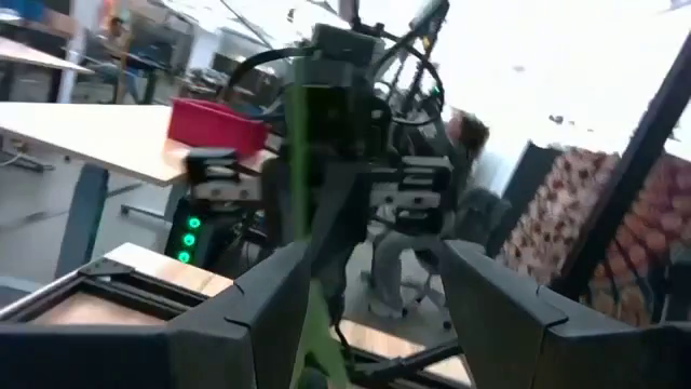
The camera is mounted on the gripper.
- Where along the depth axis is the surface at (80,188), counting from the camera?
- 138.9cm
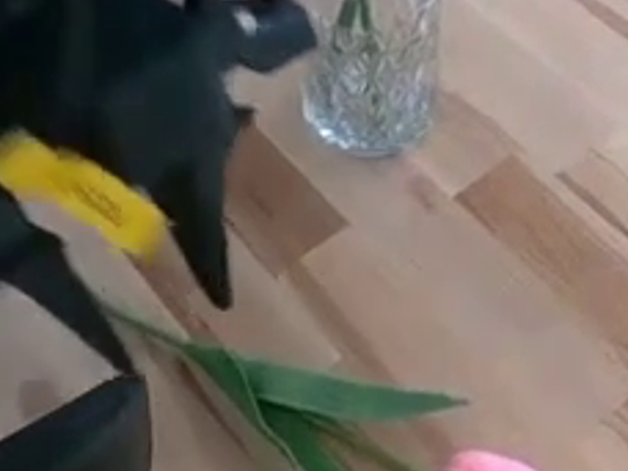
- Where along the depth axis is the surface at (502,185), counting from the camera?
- 41.1cm
